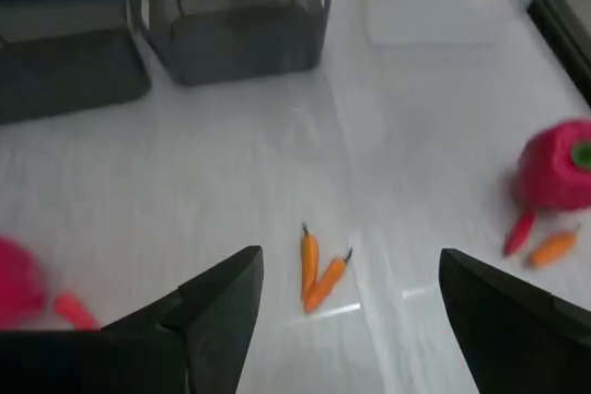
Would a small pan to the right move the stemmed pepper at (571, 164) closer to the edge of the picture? No
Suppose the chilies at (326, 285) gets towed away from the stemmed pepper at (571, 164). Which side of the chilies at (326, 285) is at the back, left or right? Right
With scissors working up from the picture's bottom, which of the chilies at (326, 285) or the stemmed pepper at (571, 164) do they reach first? The chilies
